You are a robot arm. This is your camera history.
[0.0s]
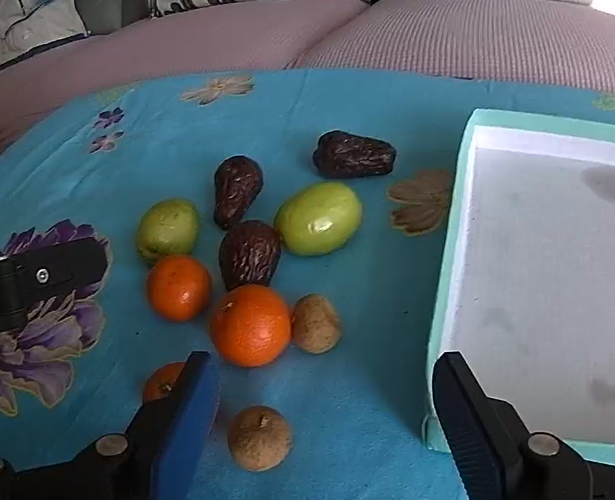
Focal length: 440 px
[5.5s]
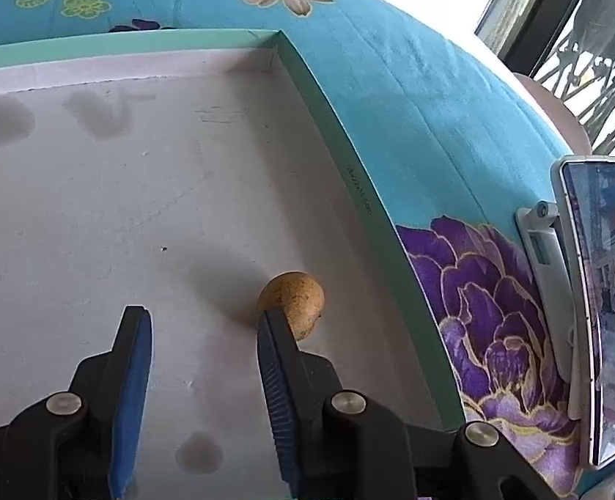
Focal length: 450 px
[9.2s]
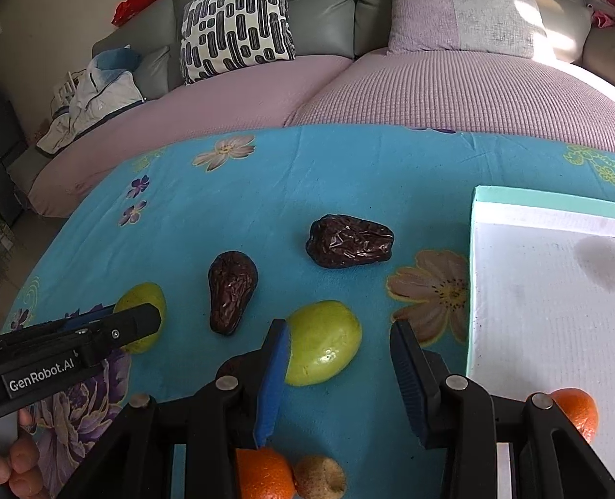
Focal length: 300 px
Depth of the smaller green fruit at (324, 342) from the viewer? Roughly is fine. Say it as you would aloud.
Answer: fourteen centimetres
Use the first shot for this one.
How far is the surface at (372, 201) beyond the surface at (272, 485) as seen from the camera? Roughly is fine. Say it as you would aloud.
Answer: twelve centimetres
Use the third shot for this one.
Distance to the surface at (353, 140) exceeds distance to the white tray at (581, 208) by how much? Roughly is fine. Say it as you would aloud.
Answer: fifteen centimetres
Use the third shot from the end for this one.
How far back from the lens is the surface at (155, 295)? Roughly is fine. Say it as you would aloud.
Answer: twenty-two centimetres
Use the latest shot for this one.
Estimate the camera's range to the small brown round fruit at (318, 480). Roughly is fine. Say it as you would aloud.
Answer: ten centimetres
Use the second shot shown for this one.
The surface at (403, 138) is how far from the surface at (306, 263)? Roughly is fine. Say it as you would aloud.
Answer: eleven centimetres
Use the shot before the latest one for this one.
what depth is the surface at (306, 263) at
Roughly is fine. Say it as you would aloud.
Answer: twenty centimetres
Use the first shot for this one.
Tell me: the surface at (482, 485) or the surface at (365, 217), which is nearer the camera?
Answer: the surface at (482, 485)
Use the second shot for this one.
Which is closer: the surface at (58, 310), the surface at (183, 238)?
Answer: the surface at (58, 310)
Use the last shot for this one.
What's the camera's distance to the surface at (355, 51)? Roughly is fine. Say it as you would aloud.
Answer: seventy-five centimetres
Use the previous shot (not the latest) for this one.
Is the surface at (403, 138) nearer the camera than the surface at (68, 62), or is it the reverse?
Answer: the surface at (68, 62)
